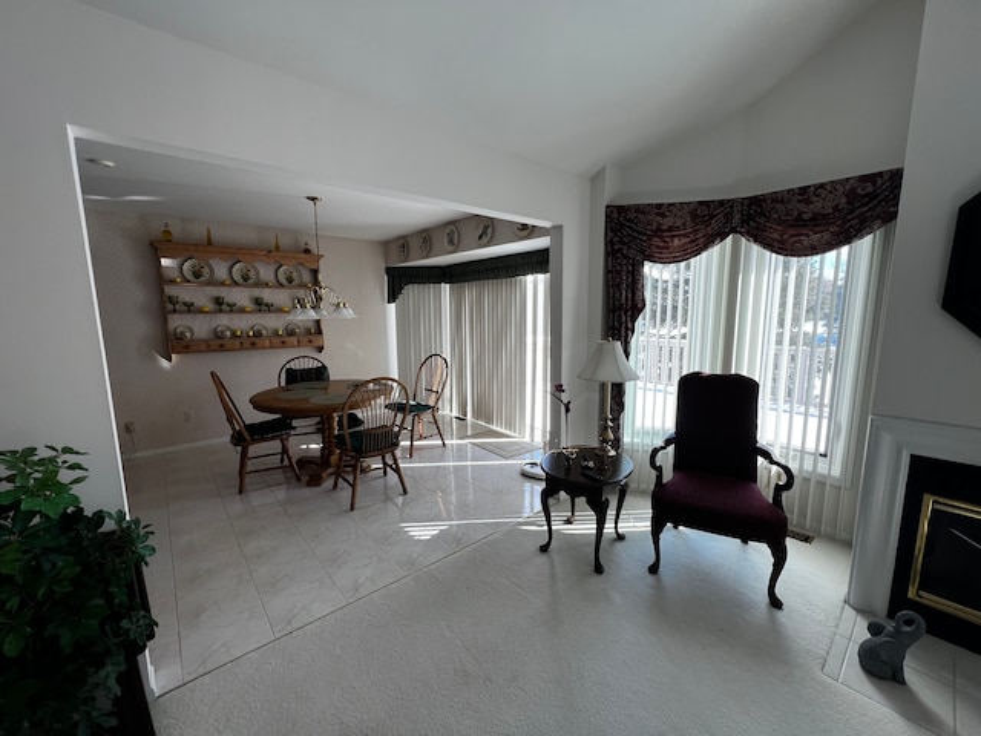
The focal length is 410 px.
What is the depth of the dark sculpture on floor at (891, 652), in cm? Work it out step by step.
Edge pixels: (906, 610), (879, 679)
Actual span ≈ 30.4 cm
Apparent span = √((906 - 879)² + (679 - 610)²) = 74 px
Depth = focal length × actual span / apparent span = 410 × 30.4 / 74 = 168.4 cm
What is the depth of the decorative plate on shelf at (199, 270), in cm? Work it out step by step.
Edge pixels: (180, 270), (213, 270)
Actual span ≈ 35.5 cm
Apparent span = 213 - 180 = 33 px
Depth = focal length × actual span / apparent span = 410 × 35.5 / 33 = 441.1 cm
